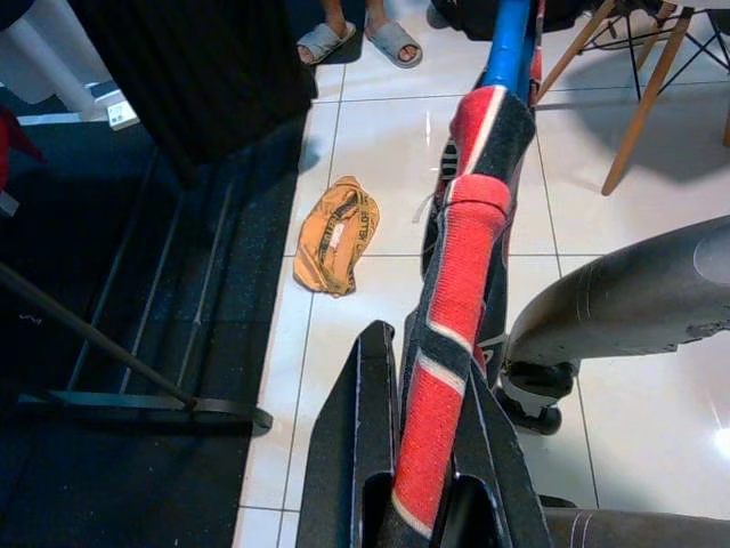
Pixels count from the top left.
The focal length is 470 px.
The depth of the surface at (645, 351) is 40.8 cm.
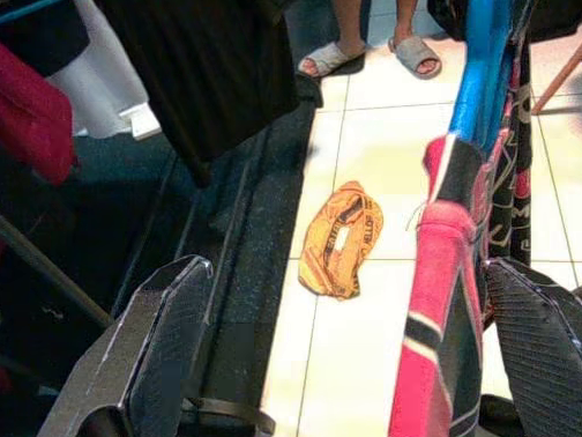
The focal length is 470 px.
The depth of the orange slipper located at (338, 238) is 113.6 cm.
